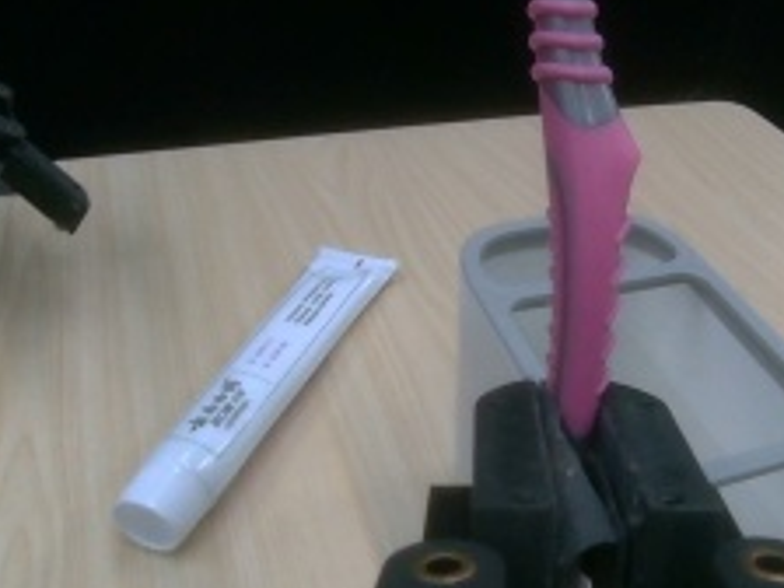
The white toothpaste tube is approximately 27 millimetres in width.
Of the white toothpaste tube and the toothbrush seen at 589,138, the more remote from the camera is the white toothpaste tube.
